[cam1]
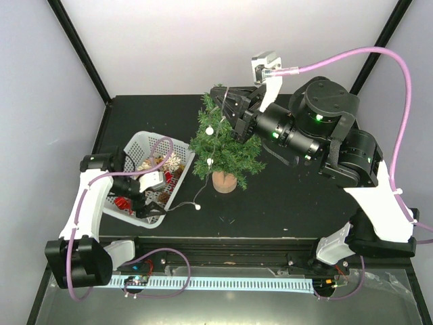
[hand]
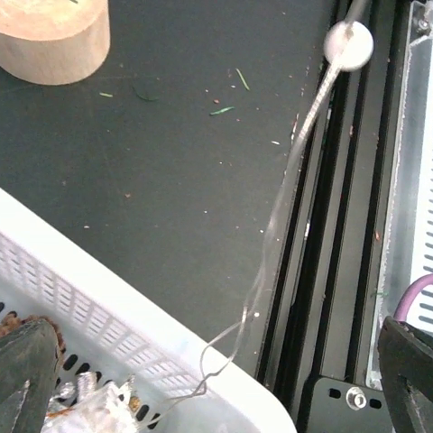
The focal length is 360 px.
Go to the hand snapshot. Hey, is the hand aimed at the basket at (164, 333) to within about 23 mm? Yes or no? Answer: No.
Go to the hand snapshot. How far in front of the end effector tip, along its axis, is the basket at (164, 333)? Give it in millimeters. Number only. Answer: 43
